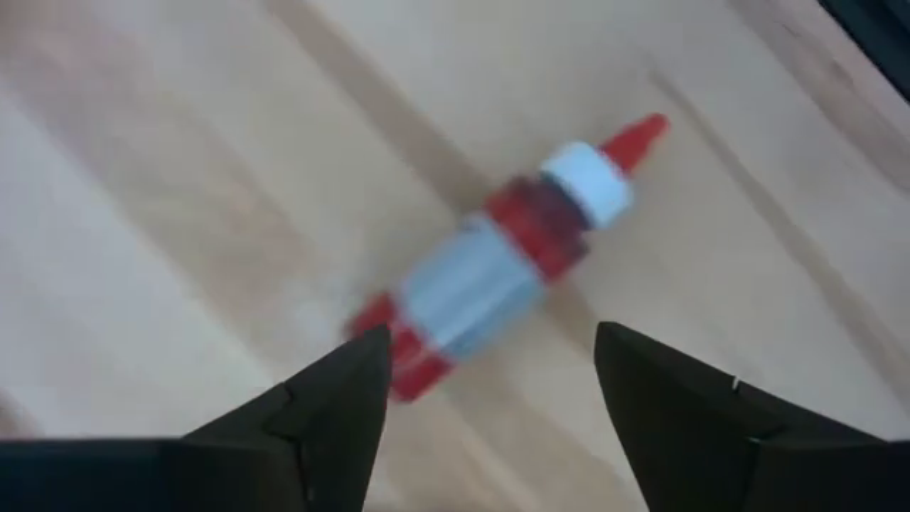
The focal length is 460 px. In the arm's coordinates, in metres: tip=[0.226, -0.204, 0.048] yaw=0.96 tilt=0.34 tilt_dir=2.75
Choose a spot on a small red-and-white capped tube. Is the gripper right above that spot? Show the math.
Small red-and-white capped tube: pixel (498, 263)
Going straight down, the gripper lands at: (499, 321)
Offset right in the picture ≈ -0.001 m
Offset up in the picture ≈ 0.017 m
Picture right, in the arm's axes = (cos(yaw), sin(yaw)) = (cos(0.96), sin(0.96)) = (0.574, 0.819)
Picture up, in the arm's axes = (-sin(yaw), cos(yaw)) = (-0.819, 0.574)
Move = offset right × picture right + offset up × picture up = -0.001 × (0.574, 0.819) + 0.017 × (-0.819, 0.574) = (-0.014, 0.009) m
Goal = tip + move = (0.226, -0.204) + (-0.014, 0.009) = (0.212, -0.195) m
Length of the move = √((-0.014)² + 0.009²) = 0.017 m
Lined up (within 0.02 m)? 0.017 < 0.02, so yes
